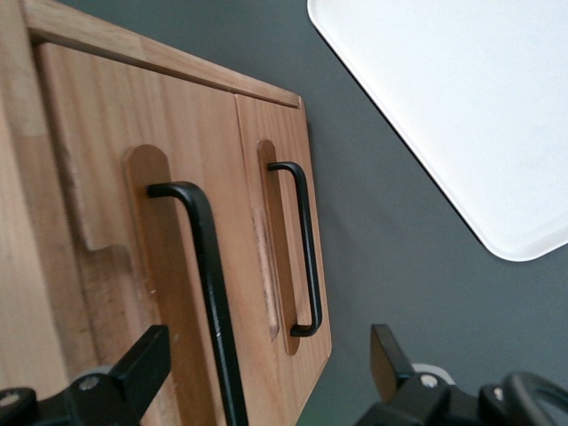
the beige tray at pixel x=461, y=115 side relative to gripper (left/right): Right
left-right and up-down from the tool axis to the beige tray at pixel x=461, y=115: 7.4 inches to the right / 5.1 inches up
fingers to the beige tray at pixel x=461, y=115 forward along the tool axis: 8.6 inches
